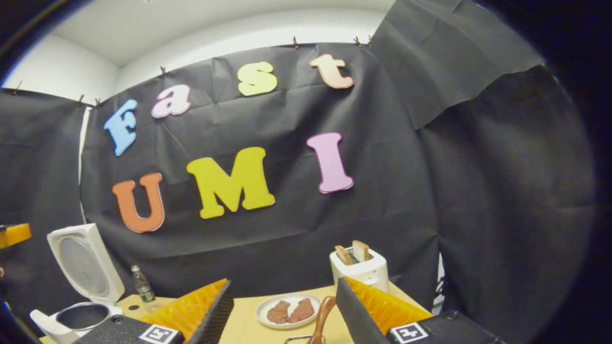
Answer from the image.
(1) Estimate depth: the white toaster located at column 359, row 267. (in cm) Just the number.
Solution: 46.2
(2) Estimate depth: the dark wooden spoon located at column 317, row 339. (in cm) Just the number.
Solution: 25.3
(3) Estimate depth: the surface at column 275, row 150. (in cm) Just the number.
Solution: 91.0
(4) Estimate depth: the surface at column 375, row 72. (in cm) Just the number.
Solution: 106.1
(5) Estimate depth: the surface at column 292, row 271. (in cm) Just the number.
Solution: 81.2
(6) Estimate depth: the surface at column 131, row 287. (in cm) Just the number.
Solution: 62.9
